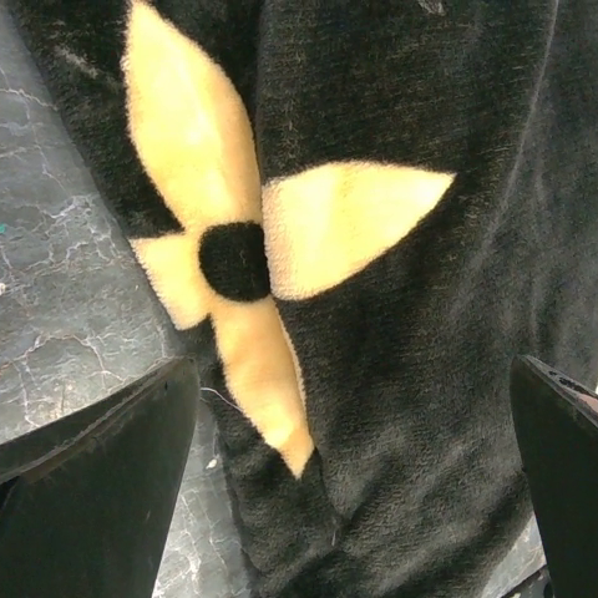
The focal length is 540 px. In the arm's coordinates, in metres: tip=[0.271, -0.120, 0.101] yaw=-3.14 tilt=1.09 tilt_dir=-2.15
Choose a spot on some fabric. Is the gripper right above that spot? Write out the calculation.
Fabric: at (391, 171)
Where the gripper would land: (218, 346)
Offset right in the image ≈ 0.032 m
Offset up in the image ≈ 0.060 m
Image right, in the arm's axes = (cos(yaw), sin(yaw)) = (cos(-3.14), sin(-3.14)) = (-1.000, -0.002)
Image up, in the arm's axes = (-sin(yaw), cos(yaw)) = (0.002, -1.000)
Move = offset right × image right + offset up × image up = 0.032 × (-1.000, -0.002) + 0.060 × (0.002, -1.000) = (-0.032, -0.060) m
Goal = tip + move = (0.271, -0.120) + (-0.032, -0.060) = (0.239, -0.180) m
Distance to move = √((-0.032)² + (-0.060)²) = 0.068 m
Lined up (within 0.02 m)? 0.068 ≥ 0.02, so no
